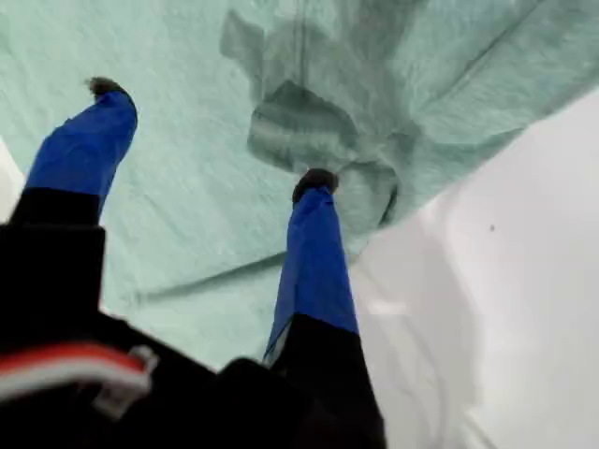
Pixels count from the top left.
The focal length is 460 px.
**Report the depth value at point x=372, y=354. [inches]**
Approximately 11.9 inches.

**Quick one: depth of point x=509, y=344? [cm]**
26.3 centimetres, roughly.

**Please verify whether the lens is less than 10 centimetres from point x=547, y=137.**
No

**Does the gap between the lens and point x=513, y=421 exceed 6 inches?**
Yes

